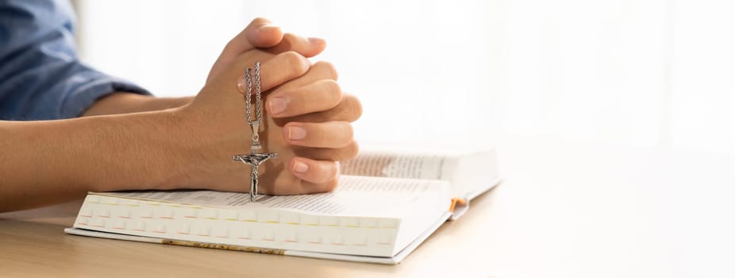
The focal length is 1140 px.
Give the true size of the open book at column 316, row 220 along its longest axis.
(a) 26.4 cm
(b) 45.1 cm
(a)
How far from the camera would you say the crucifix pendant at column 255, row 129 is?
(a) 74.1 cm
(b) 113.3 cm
(a)
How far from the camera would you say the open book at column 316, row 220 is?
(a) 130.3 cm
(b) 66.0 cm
(b)
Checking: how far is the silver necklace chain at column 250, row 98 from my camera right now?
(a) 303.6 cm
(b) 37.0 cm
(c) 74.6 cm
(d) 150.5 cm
(c)
